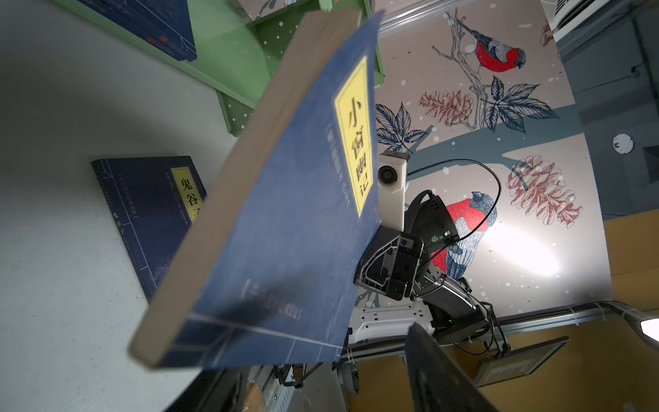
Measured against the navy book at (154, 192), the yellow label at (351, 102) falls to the right in the image.
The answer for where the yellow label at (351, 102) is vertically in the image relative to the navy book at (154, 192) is up.
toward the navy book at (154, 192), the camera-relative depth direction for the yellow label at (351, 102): farther
